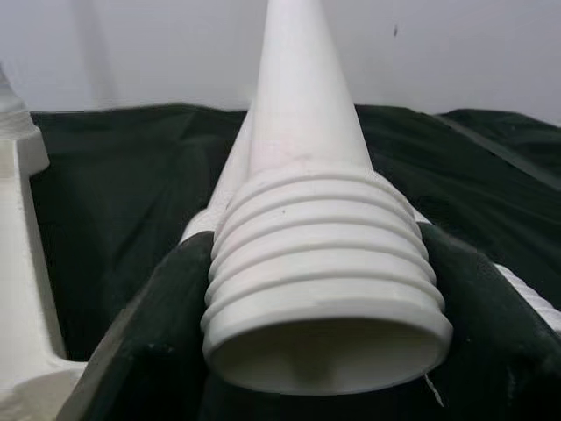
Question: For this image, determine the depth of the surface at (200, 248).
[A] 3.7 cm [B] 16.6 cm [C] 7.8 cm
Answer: [C]

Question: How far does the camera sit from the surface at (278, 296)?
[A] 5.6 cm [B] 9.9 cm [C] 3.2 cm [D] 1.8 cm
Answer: [A]

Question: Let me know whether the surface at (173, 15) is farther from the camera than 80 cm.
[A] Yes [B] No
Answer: [B]

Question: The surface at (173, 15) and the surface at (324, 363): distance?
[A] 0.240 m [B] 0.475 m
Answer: [B]

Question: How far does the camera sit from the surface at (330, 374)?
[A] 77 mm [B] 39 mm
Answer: [A]

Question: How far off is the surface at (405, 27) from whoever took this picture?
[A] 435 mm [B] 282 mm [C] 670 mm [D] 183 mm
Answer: [A]

